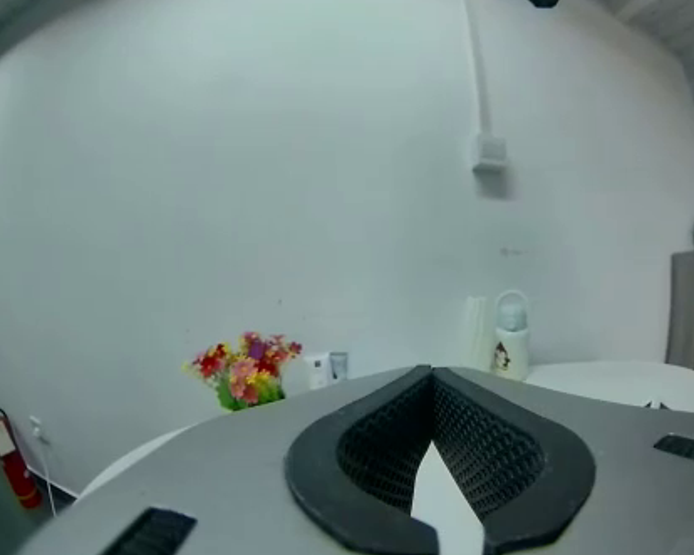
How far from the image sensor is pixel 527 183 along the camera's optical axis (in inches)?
21.73

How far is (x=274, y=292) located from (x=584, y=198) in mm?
949

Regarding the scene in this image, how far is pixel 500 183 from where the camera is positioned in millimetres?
557

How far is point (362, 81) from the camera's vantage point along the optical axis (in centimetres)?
55.1

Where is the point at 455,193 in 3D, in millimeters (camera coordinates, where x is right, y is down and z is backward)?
(263, -210, -566)

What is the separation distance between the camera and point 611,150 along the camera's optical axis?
51.5 cm

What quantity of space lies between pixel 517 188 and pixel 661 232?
2.788 feet

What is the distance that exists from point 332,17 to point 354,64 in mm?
200

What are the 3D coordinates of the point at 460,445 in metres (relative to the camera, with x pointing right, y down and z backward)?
(0.038, 0.065, -0.081)

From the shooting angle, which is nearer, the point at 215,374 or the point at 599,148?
the point at 215,374

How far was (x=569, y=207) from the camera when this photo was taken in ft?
1.80

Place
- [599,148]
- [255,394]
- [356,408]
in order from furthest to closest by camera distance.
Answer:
[599,148]
[255,394]
[356,408]

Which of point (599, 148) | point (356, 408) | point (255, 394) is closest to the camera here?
point (356, 408)

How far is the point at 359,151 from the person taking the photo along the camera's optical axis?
1.867 ft

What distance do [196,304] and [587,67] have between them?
1.55 m

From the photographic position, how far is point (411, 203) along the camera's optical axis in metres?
0.57

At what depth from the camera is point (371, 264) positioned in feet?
1.94

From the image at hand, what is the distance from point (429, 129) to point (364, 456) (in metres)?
0.68

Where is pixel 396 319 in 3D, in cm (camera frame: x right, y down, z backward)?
(11.5, 10.2, -60.1)

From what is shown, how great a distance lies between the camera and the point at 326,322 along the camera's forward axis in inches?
23.93

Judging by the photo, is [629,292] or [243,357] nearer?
[243,357]

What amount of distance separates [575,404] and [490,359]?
0.57 meters
